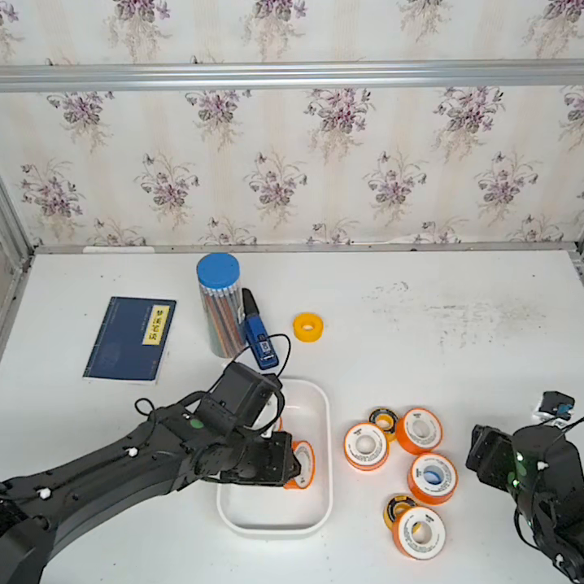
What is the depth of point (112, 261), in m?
1.26
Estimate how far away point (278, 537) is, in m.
0.86
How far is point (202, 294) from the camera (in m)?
0.94
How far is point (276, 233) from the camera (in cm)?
125.1
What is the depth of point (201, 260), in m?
0.93
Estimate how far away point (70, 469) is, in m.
0.51
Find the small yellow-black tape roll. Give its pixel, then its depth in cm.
(395, 507), 87.4 cm
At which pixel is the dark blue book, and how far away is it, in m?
(134, 332), 1.087 m
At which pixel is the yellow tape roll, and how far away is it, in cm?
(308, 328), 110.3 cm
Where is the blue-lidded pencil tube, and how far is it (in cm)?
(220, 274), 93.5 cm
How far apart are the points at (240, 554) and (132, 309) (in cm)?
49.5
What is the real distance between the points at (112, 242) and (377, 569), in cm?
82.4
